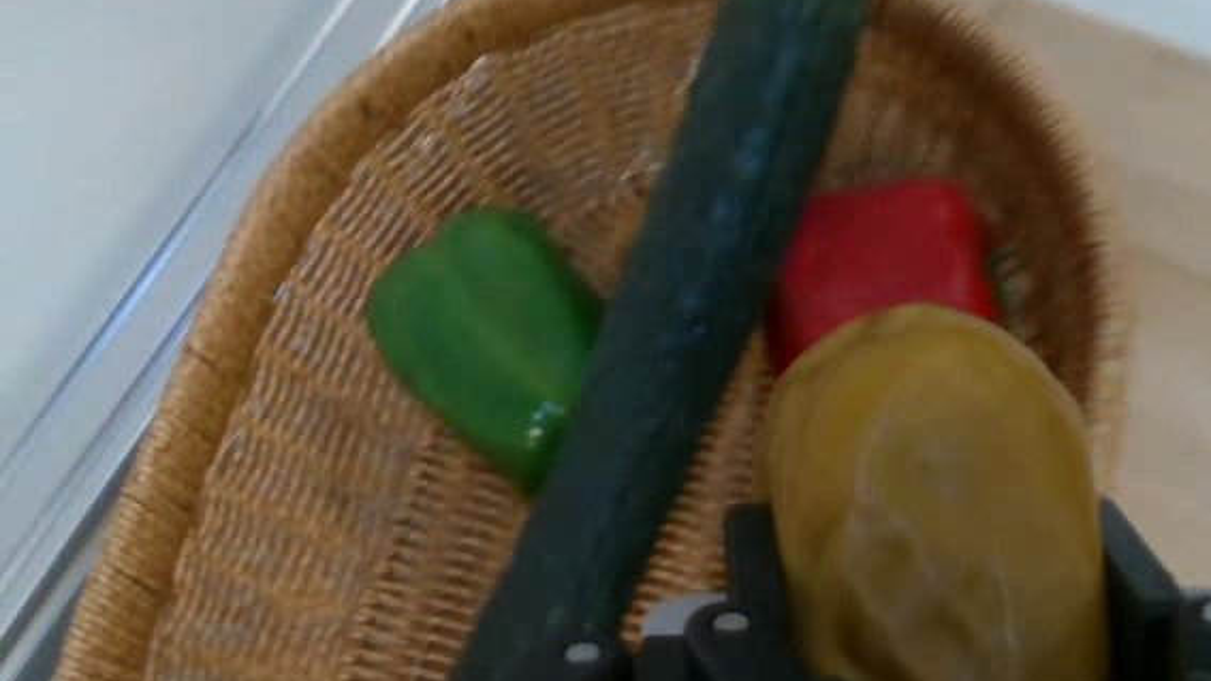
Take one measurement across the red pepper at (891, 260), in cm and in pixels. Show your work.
Physical size ≈ 5.7 cm
Opposite edges: (777, 288), (983, 238)
Apparent size = sqrt((983 - 777)^2 + (288 - 238)^2) = 212 px
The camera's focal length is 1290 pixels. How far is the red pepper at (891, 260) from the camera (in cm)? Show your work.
Distance from the camera = focal length * physical size / apparent size = 1290 * 5.7 / 212 = 34.7 cm
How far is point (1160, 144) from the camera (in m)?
0.42
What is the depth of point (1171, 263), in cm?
40.0
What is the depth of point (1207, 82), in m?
0.42
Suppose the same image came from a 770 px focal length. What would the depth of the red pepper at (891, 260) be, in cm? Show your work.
Distance from the camera = focal length * physical size / apparent size = 770 * 5.7 / 212 = 20.7 cm
